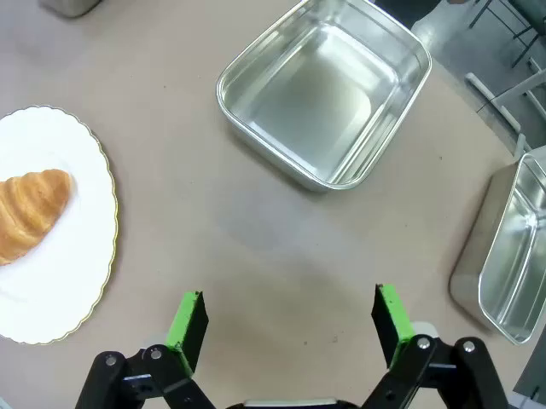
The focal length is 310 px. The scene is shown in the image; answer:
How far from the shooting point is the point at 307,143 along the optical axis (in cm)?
26.5

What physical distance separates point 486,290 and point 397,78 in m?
0.25

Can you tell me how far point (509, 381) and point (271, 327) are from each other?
333 millimetres

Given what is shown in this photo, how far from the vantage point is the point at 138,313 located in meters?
0.23

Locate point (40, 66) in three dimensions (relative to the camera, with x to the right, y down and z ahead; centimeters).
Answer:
(-25.4, -15.8, 24.0)

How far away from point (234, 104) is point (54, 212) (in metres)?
0.18

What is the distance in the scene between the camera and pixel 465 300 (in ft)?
0.78

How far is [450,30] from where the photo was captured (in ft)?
4.71

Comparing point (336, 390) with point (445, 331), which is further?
point (445, 331)

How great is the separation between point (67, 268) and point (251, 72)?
22.5 centimetres

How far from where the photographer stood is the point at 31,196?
0.658 feet

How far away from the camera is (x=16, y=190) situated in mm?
195

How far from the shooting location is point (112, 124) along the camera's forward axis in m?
0.24

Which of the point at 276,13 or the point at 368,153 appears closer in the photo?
the point at 368,153

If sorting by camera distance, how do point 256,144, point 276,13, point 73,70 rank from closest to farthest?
point 256,144
point 73,70
point 276,13

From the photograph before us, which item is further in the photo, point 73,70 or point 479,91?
point 479,91

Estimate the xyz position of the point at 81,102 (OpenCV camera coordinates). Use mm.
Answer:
(-184, -104, 243)

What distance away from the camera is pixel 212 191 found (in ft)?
0.82

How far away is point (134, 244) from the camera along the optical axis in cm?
23.6

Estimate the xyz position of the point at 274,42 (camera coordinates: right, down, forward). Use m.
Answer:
(0.001, -0.142, 0.234)

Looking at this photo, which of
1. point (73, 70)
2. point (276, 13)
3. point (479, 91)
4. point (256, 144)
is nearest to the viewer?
point (256, 144)

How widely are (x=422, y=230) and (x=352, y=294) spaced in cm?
9.3

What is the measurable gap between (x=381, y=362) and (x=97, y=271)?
10.26 inches
